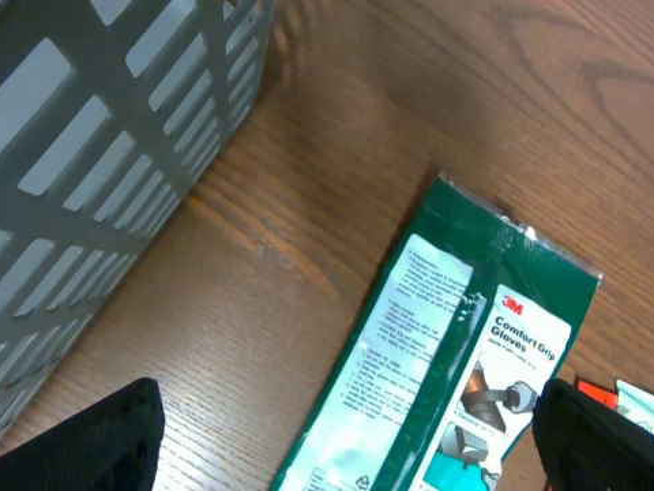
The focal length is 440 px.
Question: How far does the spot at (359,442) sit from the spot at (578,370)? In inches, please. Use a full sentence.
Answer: The Euclidean distance from the spot at (578,370) to the spot at (359,442) measures 6.6 inches.

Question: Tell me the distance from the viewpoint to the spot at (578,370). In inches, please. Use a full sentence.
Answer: Looking through the camera, the spot at (578,370) is about 12.1 inches away.

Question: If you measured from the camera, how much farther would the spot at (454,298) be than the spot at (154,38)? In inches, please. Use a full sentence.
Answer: Depth-wise, the spot at (454,298) exceeds the spot at (154,38) by 7.0 inches.

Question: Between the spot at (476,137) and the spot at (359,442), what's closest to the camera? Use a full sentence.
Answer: In the comparison between the spot at (476,137) and the spot at (359,442), the closer to the camera is the spot at (359,442).

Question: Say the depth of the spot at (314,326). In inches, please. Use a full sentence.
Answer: The spot at (314,326) has a depth from the camera of 11.4 inches.

